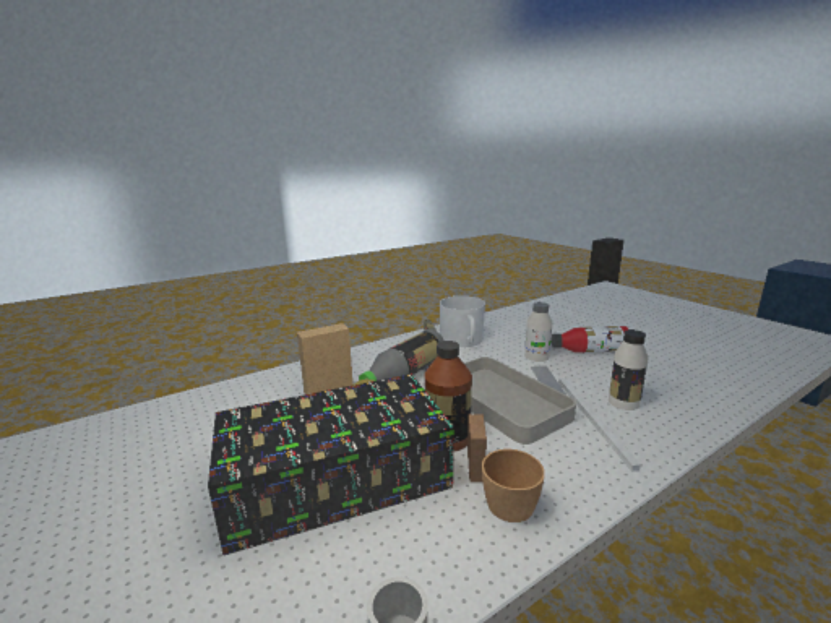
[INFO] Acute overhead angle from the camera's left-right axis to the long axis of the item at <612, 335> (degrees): 2
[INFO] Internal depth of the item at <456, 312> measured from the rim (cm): 7.8
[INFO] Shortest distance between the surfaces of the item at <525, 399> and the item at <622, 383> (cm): 7.7
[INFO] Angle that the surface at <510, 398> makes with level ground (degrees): 0
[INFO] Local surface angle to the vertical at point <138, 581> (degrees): 90
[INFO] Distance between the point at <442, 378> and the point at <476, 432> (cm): 8.0
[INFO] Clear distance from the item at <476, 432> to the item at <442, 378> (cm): 1.4
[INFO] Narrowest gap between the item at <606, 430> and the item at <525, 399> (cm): 1.9
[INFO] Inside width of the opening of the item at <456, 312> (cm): 9.4
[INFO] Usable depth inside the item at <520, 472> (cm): 5.0
